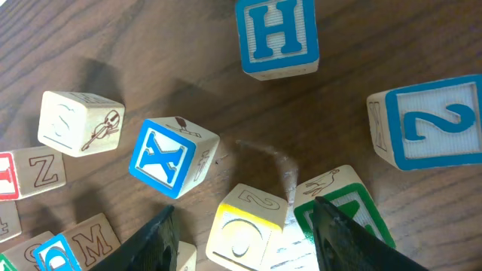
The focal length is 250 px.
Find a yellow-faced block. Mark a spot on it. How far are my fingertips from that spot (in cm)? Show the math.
Where the fingertips would meet: at (238, 224), depth ≈ 9.5 cm
Yellow-faced block: at (246, 229), depth ≈ 10.7 cm
Ahead = object depth - fingertip depth = 10.7 - 9.5 = 1.2 cm
Right of the fingertips ≈ 0.4 cm
Down from the fingertips ≈ 0.7 cm
Distance = √(ahead² + right² + down²) = √(1.2² + 0.4² + 0.7²) = 1.4 cm
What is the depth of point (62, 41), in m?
0.165
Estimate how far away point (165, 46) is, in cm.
14.4
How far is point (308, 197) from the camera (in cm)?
11.1
